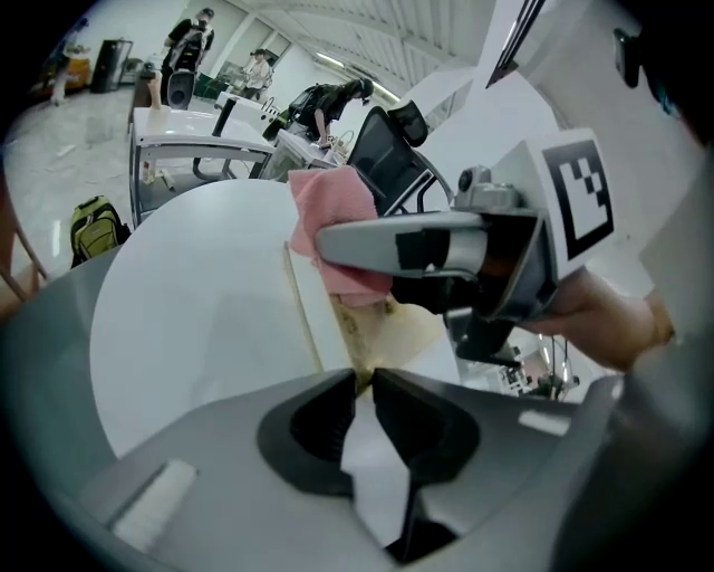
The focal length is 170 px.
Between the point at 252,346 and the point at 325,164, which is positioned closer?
the point at 252,346

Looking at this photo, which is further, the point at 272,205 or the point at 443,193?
the point at 443,193

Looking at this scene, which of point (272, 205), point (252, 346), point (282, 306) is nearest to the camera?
point (252, 346)

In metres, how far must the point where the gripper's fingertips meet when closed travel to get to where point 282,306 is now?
0.090

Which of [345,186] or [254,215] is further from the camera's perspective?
[254,215]

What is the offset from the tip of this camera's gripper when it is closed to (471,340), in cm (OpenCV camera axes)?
(8.1, -1.0, 1.0)

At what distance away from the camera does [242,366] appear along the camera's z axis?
9.3 cm

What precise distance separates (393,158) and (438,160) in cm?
169.0

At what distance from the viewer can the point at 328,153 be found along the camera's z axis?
123.1cm

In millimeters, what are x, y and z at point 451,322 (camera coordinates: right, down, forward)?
(71, 29, 123)

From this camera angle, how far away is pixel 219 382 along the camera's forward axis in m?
0.077

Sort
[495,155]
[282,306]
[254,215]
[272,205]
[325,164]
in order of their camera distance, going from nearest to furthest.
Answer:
[282,306] < [254,215] < [272,205] < [325,164] < [495,155]

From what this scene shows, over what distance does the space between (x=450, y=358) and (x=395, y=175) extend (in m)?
1.292

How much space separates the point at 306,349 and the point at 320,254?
3.15 inches

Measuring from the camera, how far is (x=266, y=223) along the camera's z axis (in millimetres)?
172

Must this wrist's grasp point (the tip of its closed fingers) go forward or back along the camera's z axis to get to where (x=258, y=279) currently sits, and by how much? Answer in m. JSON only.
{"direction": "forward", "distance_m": 0.024}

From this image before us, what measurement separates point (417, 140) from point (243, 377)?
141.6 cm

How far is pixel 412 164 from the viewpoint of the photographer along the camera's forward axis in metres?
1.116

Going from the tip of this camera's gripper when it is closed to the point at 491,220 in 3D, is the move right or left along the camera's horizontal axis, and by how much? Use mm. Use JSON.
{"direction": "right", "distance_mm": 71}

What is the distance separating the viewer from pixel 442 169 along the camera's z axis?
80.32 inches

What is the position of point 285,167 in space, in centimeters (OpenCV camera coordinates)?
(-67.2, -104.9, 121.6)

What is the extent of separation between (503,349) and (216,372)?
224 mm

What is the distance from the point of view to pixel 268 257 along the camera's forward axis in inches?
6.02

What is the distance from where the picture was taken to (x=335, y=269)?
0.423ft

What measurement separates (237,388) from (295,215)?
0.707 ft

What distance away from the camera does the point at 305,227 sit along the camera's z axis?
0.121 m

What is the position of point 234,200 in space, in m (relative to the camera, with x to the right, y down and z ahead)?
(-0.145, -0.098, 0.153)
